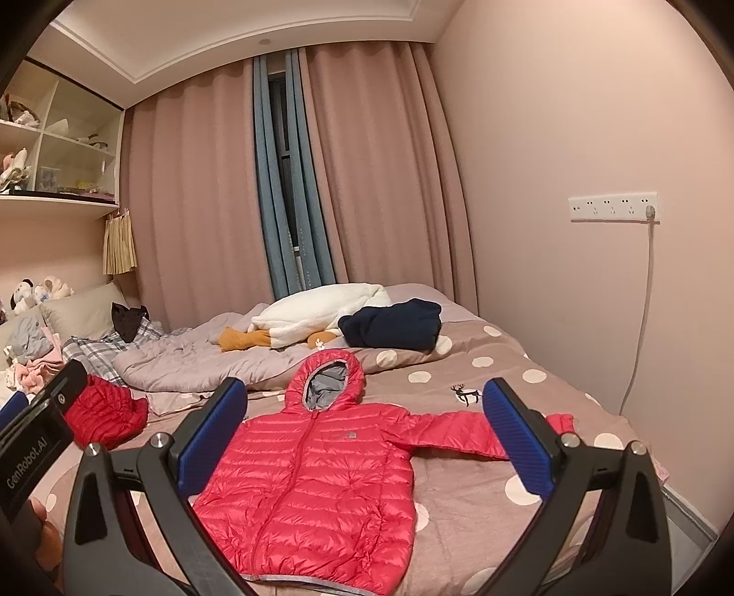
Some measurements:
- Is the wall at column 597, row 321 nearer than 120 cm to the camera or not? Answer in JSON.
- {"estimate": true}
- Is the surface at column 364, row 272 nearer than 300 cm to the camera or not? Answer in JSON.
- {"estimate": true}
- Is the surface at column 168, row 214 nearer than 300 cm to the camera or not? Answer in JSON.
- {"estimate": true}
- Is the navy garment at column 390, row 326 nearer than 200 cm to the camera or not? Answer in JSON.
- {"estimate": true}
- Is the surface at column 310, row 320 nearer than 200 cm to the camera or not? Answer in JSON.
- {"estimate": true}
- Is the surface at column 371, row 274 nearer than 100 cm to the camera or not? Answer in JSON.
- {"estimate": false}
